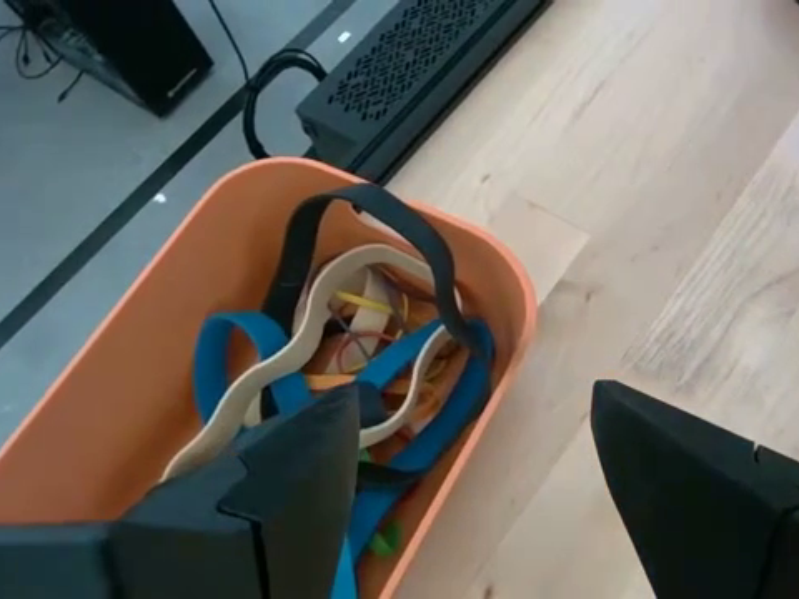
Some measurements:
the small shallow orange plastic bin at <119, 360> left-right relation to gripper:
Left
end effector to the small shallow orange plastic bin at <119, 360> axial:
9.9 centimetres
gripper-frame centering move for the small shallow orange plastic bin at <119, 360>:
Left 13.3 centimetres, down 4.0 centimetres
